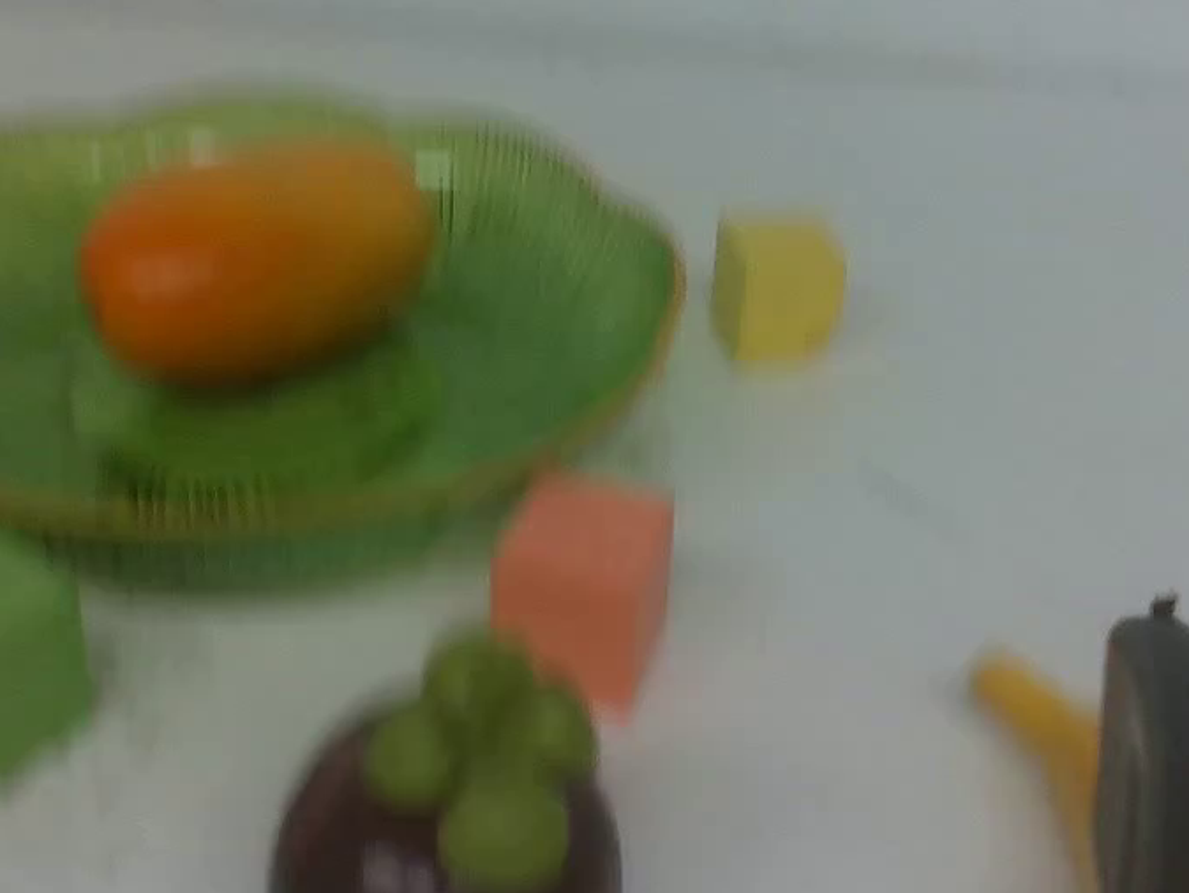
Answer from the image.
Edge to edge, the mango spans 6.5 centimetres.
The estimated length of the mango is 10.6 centimetres.
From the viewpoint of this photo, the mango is 44.9 centimetres away.
